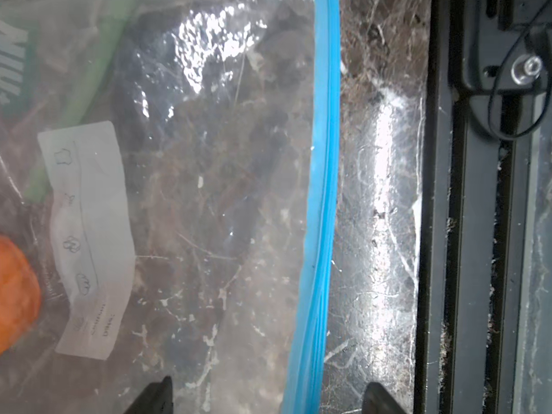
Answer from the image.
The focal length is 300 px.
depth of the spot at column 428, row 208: 19.9 centimetres
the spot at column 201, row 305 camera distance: 20.0 centimetres
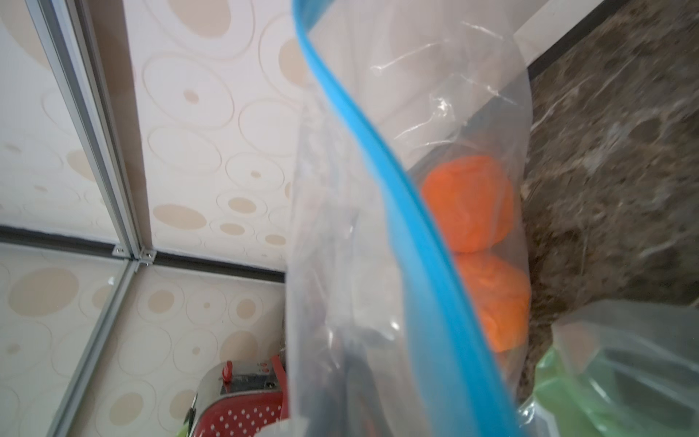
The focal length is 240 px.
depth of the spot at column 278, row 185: 49.0 centimetres
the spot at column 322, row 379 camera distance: 11.1 centimetres
